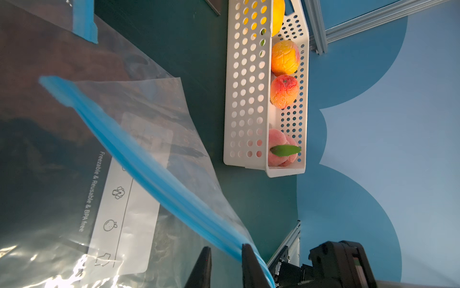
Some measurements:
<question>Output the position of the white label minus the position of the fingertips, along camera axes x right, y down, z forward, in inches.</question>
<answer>[-3.7, 0.7, 1.9]</answer>
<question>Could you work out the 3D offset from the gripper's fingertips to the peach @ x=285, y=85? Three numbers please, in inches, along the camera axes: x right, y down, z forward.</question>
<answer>[5.2, -7.8, 10.6]</answer>
